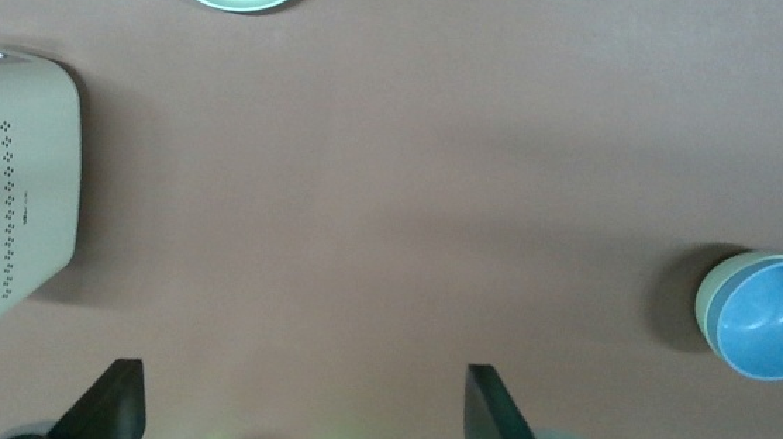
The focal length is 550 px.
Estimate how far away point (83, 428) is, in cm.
11.6
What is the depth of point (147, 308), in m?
0.661
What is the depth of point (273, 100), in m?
0.587
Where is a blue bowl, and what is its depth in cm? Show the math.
Position in the image: (740, 304)
Edge pixels: (740, 255), (740, 373)
Size in pixels = 373 − 255 = 118 px
Physical size ≈ 12.7 cm
Distance = focal length × physical size ÷ size in pixels = 550 × 12.7 ÷ 118 = 59.2 cm
